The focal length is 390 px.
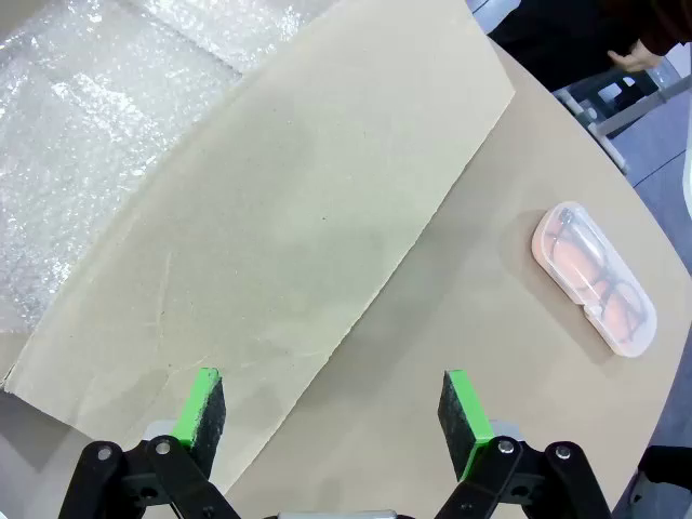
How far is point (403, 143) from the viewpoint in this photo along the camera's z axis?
21.6 centimetres

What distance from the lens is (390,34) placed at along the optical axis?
0.189 m

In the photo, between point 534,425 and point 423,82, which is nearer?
point 423,82

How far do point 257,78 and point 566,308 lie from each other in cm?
27.9

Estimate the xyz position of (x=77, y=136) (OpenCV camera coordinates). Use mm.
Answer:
(-191, -92, 218)

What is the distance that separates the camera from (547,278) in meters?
0.281

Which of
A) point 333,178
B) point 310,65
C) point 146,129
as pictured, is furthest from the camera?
point 146,129

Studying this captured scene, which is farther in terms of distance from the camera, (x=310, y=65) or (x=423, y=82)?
(x=423, y=82)

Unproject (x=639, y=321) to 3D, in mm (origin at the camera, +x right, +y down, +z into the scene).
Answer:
(281, 52, 296)

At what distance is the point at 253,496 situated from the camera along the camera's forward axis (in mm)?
224

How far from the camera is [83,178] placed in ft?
0.711

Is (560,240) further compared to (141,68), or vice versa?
(560,240)

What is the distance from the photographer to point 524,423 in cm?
26.6

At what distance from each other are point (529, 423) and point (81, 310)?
304 millimetres

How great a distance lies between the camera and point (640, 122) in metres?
1.433

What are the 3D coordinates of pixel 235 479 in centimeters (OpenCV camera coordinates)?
(-7.0, 13.3, 21.2)

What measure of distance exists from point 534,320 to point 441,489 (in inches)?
5.74

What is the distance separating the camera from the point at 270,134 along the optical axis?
165 millimetres

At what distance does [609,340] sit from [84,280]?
0.378 metres

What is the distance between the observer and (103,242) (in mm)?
133

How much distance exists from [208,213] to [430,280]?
15.9 centimetres

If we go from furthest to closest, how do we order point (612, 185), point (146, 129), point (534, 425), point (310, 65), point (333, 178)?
point (612, 185) → point (534, 425) → point (146, 129) → point (333, 178) → point (310, 65)

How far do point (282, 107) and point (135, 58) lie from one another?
6.55 inches
